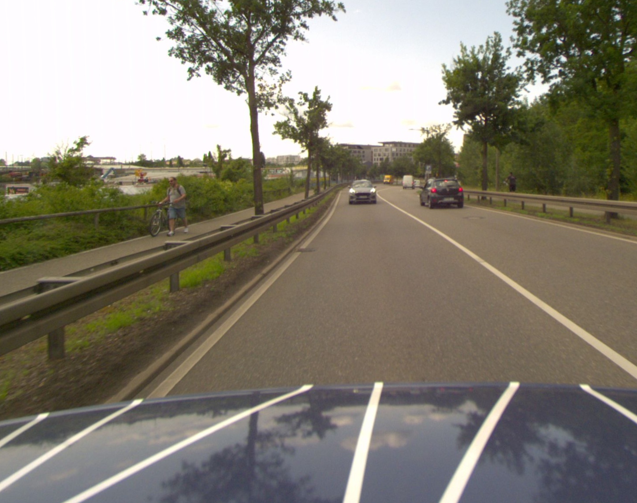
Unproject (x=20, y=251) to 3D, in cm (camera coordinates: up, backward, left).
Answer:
(10, -821, 523)

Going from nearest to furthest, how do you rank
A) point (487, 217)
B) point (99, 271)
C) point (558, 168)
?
point (99, 271) < point (487, 217) < point (558, 168)

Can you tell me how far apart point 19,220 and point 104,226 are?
5.95 ft

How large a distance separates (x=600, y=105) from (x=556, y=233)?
4.01 meters

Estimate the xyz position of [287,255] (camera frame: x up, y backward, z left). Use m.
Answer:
(-0.05, -9.29, 0.61)

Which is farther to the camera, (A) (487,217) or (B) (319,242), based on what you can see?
(A) (487,217)

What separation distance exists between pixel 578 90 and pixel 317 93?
15.2 meters

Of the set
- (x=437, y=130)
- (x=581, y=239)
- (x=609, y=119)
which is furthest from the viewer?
(x=437, y=130)

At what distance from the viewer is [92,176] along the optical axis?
19006 millimetres

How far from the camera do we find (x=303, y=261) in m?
8.77

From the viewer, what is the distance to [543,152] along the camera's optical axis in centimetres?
2531

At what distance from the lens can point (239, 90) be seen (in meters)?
11.9

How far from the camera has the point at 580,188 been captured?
76.5 feet

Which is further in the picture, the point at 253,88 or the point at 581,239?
the point at 253,88

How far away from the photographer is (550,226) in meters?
11.7

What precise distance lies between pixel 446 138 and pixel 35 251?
31.5 m

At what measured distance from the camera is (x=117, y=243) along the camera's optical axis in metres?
10.9

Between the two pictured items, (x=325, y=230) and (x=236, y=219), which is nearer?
(x=325, y=230)

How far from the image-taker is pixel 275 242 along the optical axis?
9914 millimetres

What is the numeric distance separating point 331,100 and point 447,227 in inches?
512

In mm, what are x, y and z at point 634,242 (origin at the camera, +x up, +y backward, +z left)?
(142, -8135, -7099)

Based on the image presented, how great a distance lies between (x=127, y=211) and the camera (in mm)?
11879

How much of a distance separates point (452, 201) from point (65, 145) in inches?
682
